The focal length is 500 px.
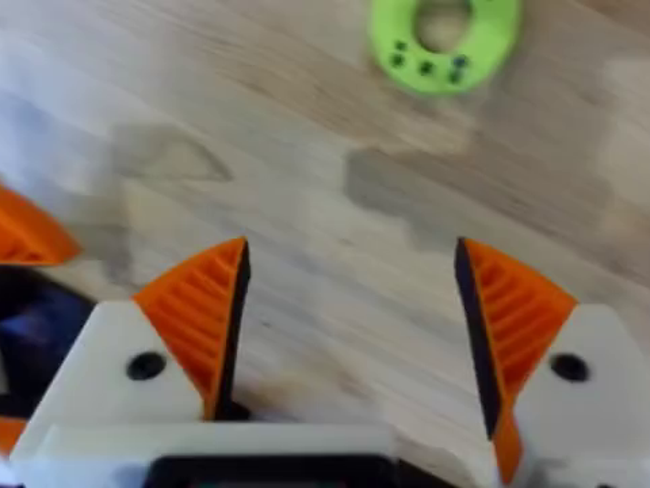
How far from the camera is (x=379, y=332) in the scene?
40.8cm

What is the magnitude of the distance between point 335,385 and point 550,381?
342mm

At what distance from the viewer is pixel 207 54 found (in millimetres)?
360

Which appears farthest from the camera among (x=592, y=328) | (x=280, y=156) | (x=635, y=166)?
(x=280, y=156)

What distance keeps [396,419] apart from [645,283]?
22.9 centimetres

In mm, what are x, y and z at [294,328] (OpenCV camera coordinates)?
(-26, 72, 427)

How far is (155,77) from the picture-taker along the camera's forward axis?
14.85 inches

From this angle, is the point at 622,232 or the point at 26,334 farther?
the point at 26,334

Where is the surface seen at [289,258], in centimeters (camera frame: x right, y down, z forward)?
(-2.9, 1.1, 40.3)

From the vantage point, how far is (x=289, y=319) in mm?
424

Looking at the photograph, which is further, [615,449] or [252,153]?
[252,153]

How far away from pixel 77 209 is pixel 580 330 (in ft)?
1.38

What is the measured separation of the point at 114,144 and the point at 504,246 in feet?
1.03

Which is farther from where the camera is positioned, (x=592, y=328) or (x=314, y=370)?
(x=314, y=370)

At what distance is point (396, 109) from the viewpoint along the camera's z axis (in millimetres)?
338

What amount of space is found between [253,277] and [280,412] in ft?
0.46

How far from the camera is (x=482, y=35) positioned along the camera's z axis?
289mm

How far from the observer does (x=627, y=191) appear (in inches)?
12.56

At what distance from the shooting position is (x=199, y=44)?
359 mm

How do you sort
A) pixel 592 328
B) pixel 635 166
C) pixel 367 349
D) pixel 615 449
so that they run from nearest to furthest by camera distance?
1. pixel 615 449
2. pixel 592 328
3. pixel 635 166
4. pixel 367 349

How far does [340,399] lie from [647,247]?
0.896 feet

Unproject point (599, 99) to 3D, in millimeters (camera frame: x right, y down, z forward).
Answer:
(173, -91, 303)

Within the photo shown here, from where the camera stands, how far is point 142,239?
0.43 m
